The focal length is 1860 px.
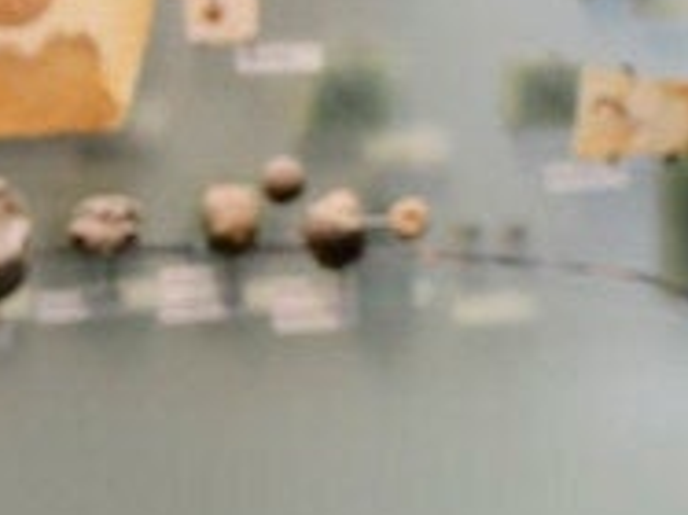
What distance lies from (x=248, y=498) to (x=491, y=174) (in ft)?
1.68

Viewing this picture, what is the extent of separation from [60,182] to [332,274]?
35 centimetres

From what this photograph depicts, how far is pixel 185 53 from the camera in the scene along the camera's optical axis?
2372 millimetres

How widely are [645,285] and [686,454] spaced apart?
0.23 m

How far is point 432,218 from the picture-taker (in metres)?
2.41

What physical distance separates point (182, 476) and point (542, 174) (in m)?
0.59

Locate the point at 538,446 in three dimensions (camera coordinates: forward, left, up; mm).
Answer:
(2432, -254, -248)

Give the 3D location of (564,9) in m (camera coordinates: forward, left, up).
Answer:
(2.41, -0.29, 0.32)

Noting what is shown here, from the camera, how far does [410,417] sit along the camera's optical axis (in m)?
2.42

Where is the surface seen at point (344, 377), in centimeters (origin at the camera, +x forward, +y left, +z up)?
(241, 0, -15)

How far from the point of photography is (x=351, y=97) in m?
2.39

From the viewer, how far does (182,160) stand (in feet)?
7.81

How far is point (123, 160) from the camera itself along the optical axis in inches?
93.3

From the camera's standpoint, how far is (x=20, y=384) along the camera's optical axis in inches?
93.4

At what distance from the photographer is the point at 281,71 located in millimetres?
2382

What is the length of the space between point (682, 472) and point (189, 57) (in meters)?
0.84

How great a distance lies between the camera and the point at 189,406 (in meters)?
2.39

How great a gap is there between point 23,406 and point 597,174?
78 centimetres
